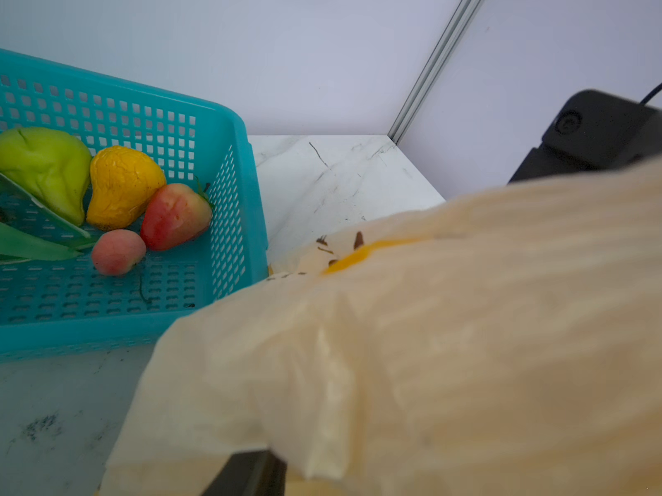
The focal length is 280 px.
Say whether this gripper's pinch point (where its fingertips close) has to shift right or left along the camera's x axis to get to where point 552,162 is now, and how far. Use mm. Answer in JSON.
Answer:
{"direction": "right", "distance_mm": 78}

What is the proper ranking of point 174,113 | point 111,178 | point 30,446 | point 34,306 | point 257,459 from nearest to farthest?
point 257,459, point 30,446, point 34,306, point 111,178, point 174,113

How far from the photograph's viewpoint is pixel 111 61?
0.352 metres

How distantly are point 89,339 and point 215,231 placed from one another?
6.85 inches

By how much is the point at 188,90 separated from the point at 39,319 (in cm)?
32.6

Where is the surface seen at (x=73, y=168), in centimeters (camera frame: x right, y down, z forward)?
(-24.8, -7.2, 28.4)

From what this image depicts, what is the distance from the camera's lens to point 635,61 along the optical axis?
42.5 centimetres

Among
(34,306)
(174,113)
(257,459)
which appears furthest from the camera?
(174,113)

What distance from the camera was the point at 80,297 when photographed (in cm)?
26.4

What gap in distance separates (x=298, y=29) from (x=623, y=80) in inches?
21.65

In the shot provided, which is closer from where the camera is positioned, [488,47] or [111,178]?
[111,178]

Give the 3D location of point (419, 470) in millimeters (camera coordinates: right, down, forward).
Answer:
(19, 45, 59)

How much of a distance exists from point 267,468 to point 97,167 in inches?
13.23

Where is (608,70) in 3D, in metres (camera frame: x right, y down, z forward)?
(0.482, -0.287, 0.451)

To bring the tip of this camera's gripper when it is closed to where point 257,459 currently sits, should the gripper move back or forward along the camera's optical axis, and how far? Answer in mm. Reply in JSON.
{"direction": "back", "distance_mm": 28}

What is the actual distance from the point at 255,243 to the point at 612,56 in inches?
25.77

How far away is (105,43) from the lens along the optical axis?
337mm

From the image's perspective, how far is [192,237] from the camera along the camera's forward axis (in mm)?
320

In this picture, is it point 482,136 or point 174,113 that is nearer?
point 174,113

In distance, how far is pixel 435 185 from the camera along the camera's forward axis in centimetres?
74.3

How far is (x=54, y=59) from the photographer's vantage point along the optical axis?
325 mm

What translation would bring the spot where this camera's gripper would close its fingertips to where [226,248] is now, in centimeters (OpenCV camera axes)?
(-10.9, -5.0, 19.4)

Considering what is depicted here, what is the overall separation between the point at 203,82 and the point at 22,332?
0.384 m

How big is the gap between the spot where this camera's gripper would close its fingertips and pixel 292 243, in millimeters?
316

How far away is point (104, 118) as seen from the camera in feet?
1.009

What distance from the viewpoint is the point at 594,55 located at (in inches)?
18.04

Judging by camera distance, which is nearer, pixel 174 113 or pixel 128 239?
pixel 128 239
